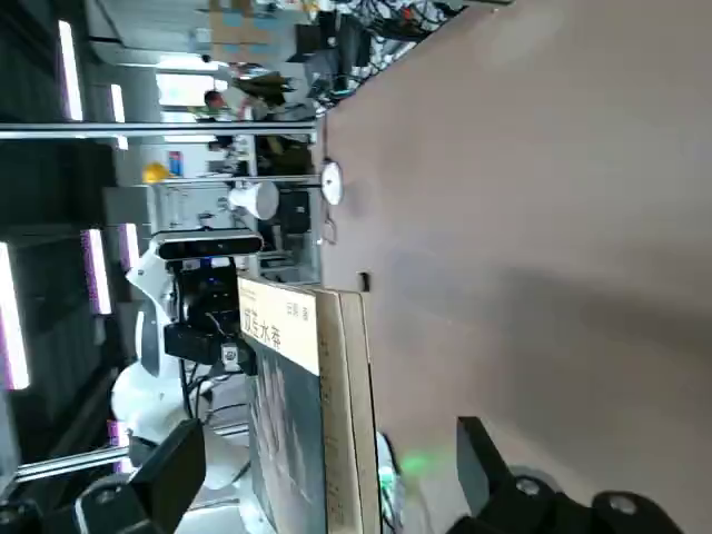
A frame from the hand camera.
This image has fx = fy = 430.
Please report the distance between the lens and the spot at pixel column 564, row 26. (Unit: centimetres) 48.3cm
How far would I have to move to get from the spot at pixel column 634, row 140 to the spot at pixel column 405, row 97 in a straight line, in centimetres? 54.5cm
Checking: how far is the spot at pixel column 295, row 379 from my camera right now, in centimetres? 30.9cm
